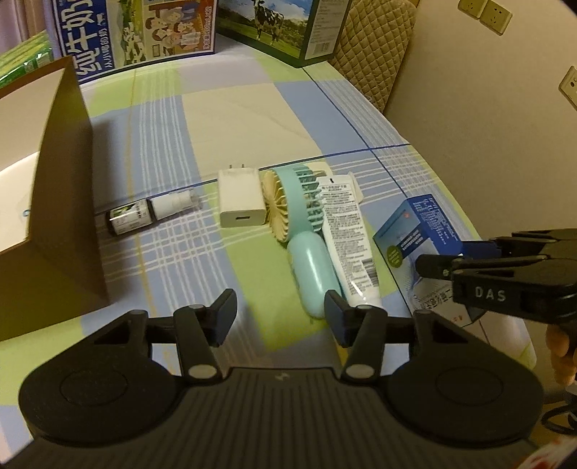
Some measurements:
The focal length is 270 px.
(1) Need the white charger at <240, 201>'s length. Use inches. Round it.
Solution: 2 inches.
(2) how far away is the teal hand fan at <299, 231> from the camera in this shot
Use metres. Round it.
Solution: 0.21 metres.
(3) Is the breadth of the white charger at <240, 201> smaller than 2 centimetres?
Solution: No.
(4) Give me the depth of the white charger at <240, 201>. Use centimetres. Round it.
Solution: 23 centimetres.
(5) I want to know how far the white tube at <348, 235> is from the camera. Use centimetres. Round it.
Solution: 23 centimetres.
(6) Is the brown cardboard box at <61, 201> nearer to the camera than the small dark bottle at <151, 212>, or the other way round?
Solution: The brown cardboard box.
